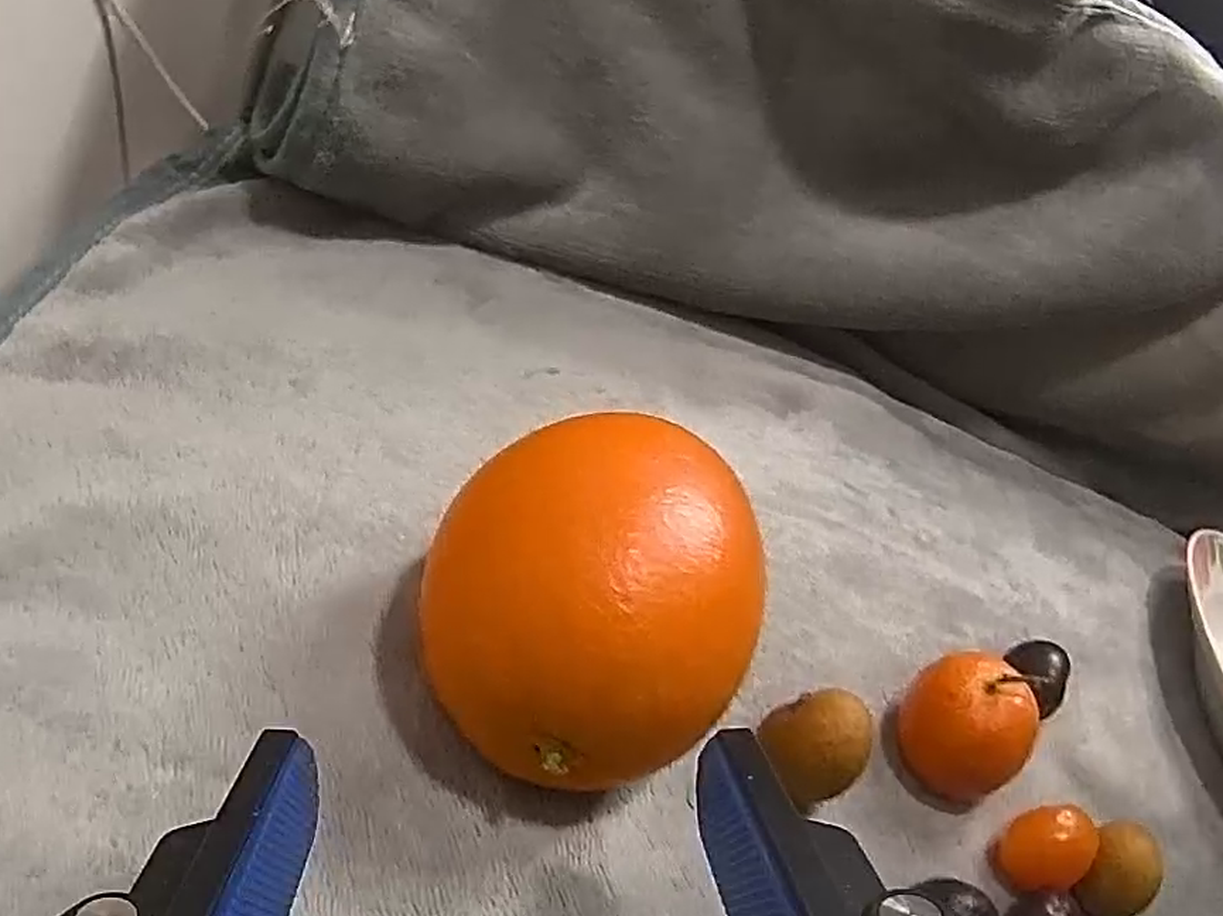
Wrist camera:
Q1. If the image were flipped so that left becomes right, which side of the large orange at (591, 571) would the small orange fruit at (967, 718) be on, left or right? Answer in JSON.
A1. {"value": "left"}

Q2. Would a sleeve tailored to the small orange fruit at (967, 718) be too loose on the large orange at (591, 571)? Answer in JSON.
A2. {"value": "no"}

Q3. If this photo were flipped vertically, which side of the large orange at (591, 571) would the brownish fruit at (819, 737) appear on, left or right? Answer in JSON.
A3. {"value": "right"}

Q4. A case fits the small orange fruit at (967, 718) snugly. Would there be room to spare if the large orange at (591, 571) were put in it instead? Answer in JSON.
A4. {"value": "no"}

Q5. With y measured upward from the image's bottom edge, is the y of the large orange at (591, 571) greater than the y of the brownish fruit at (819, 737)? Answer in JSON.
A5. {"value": "yes"}

